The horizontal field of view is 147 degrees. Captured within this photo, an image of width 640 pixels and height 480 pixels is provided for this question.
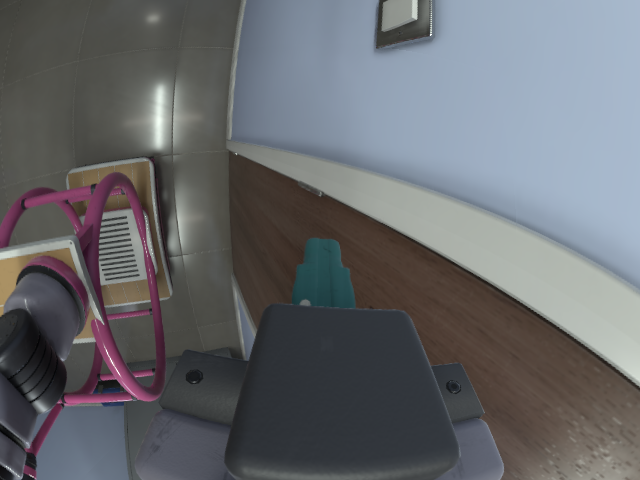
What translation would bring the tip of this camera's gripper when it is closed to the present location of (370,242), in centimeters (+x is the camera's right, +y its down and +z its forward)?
(6.4, -0.3, 15.2)

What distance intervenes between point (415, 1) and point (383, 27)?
5.6cm

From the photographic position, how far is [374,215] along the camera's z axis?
28.9 centimetres

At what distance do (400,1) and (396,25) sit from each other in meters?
0.03

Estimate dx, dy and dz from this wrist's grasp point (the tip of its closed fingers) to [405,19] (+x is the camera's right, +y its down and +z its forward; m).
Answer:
(0.087, -0.233, 0.007)

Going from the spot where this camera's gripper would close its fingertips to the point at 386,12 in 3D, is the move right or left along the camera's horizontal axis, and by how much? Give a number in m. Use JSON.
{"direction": "right", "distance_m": 0.075}

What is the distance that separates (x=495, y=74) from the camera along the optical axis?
136mm

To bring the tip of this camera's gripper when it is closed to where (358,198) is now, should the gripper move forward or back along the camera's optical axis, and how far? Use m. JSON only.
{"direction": "forward", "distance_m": 0.140}

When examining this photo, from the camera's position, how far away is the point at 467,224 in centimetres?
18.0

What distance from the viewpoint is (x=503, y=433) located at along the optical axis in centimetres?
14.8

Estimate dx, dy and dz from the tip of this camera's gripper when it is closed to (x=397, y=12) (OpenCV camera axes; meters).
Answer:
(0.083, -0.255, 0.014)

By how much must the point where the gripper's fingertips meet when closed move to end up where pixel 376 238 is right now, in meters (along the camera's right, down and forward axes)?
(0.070, -0.009, 0.141)

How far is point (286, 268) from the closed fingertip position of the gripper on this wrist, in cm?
46.5

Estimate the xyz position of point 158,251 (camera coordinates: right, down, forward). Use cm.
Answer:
(-84.0, 6.0, 111.3)

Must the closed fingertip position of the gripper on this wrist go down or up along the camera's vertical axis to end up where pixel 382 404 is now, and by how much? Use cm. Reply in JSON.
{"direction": "down", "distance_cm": 1.6}

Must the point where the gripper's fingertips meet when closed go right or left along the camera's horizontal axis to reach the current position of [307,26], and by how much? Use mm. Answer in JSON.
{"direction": "left", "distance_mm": 27}

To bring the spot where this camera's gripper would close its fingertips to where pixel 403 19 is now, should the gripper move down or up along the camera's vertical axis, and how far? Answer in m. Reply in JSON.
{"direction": "up", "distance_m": 0.236}

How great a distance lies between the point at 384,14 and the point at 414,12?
2.12 inches

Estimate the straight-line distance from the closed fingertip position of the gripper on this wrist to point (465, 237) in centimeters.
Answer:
12.0

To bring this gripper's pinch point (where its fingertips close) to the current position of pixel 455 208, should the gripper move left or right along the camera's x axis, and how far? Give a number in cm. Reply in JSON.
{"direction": "right", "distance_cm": 11.3}
